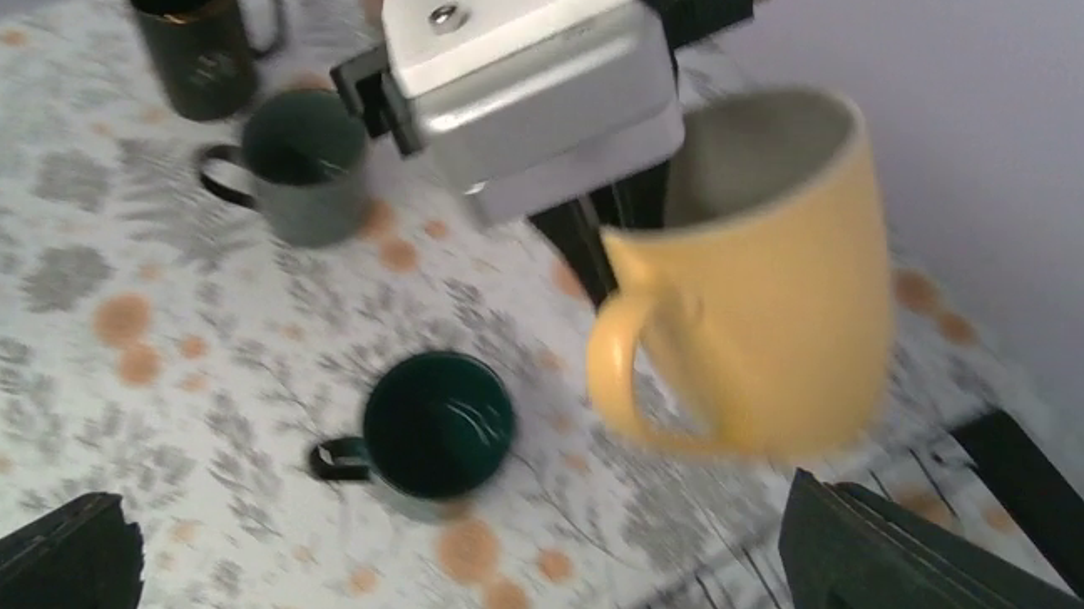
To make the glossy yellow ceramic mug bump the handle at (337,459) by a sideways shove, should the shove go leftward or rightward, as the camera sees it?
1: leftward
2: rightward
1: leftward
If the picture were gradually cropped from its right side, which of the glossy yellow ceramic mug or the handle would survive longer?
1: the handle
2: the glossy yellow ceramic mug
1: the handle
If the image is revealed gradually from the bottom up, which of the glossy yellow ceramic mug or the handle appears last?
1: the handle
2: the glossy yellow ceramic mug
2: the glossy yellow ceramic mug
